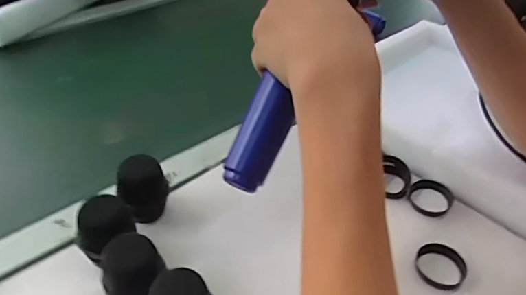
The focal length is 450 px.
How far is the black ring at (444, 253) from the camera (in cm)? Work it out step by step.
Endpoints: (414, 266), (466, 266)
Physical span ≈ 4.6 cm
Apparent span = 466 - 414 = 52 px
Depth = focal length * physical span / apparent span = 450 * 4.6 / 52 = 39.8 cm
